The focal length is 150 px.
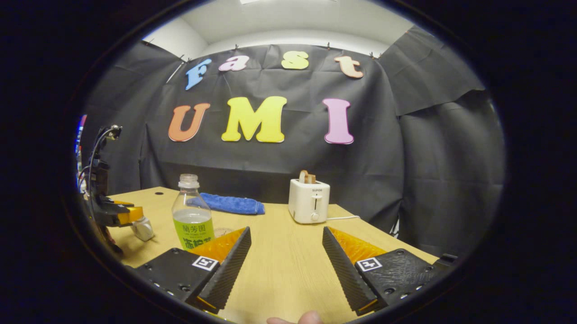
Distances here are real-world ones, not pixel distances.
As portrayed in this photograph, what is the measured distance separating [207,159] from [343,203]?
31.58 inches

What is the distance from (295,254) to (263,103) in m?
0.836

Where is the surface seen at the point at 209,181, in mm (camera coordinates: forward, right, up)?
(728, -460, -100)

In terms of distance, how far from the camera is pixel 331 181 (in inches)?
28.31

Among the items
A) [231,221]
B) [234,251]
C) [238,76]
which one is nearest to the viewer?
[234,251]

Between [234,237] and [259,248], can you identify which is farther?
[259,248]

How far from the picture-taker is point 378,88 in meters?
0.723

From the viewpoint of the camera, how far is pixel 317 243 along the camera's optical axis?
34.5cm

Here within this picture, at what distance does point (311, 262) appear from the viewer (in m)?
0.252

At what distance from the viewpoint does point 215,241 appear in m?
0.103

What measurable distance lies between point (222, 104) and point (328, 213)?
93.6cm

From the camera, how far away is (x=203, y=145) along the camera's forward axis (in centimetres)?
74.4

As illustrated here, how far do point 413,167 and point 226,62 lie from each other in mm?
1605

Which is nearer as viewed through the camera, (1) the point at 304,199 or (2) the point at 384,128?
(1) the point at 304,199

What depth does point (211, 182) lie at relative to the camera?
2.391ft

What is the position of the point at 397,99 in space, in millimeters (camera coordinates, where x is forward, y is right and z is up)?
(667, 716, 505)

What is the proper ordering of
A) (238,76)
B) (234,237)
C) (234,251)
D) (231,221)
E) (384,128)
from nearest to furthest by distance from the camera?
1. (234,251)
2. (234,237)
3. (231,221)
4. (384,128)
5. (238,76)

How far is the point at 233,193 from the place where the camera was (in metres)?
0.739

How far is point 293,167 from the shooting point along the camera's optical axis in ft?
2.387

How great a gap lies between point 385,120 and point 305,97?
0.509 meters

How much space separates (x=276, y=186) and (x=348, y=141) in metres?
0.458

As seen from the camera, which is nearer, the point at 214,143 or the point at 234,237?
the point at 234,237

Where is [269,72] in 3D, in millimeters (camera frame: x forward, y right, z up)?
(817, -148, 748)
